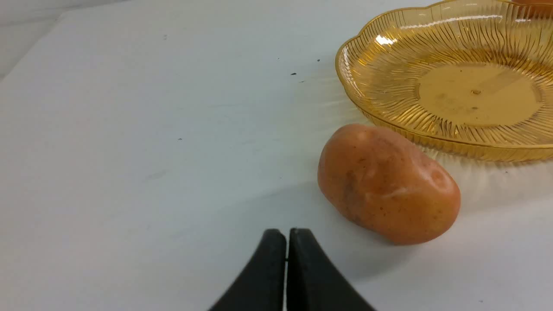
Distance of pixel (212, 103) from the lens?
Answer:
Maybe 39.8 centimetres.
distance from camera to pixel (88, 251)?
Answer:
The depth is 27.8 centimetres.
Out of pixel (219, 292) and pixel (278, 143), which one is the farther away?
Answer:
Pixel (278, 143) is further away.
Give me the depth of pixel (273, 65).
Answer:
Around 44.0 centimetres.
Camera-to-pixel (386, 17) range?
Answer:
Depth: 39.2 centimetres.
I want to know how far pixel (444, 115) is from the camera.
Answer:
Approximately 33.4 centimetres.
